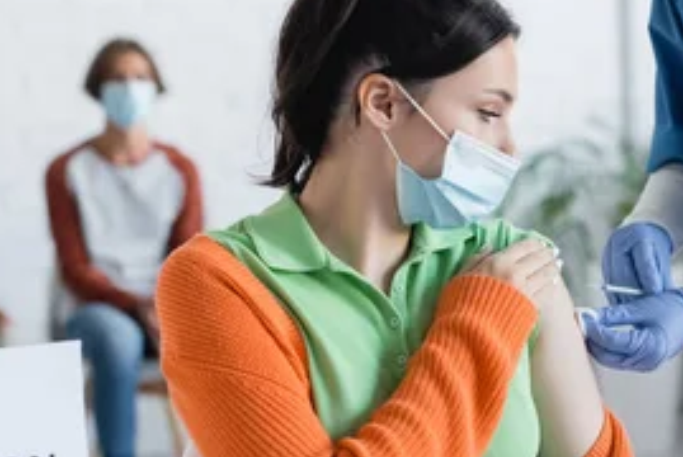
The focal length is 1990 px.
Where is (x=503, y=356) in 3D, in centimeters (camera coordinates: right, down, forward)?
(13, 10, 156)

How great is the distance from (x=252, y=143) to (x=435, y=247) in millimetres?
3379

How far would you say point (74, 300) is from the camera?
4.33 metres

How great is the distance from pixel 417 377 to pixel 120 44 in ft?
9.66

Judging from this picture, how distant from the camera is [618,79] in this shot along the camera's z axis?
17.7ft

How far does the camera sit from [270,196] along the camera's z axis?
4.96m

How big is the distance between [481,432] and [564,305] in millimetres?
175

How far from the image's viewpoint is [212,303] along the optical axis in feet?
5.10

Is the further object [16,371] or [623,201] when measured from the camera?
[623,201]

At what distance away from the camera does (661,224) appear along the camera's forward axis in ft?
6.91

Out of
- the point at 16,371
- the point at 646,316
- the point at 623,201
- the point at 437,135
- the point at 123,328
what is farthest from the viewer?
the point at 623,201

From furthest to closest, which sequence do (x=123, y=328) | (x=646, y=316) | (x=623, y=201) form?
(x=623, y=201)
(x=123, y=328)
(x=646, y=316)

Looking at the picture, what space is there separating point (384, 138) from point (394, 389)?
0.22 meters

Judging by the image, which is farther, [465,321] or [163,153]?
[163,153]

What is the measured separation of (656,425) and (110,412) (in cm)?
149

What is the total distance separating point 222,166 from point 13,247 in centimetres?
57

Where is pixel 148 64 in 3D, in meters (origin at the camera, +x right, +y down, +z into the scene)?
(-0.42, -0.36, 4.38)

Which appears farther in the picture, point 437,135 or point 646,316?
point 646,316

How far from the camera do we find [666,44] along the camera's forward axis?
7.11ft

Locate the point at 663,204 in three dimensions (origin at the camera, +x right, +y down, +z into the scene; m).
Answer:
(0.35, -0.03, 2.14)

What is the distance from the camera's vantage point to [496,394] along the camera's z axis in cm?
155

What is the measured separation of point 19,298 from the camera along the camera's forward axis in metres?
4.80

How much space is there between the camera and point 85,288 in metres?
4.31
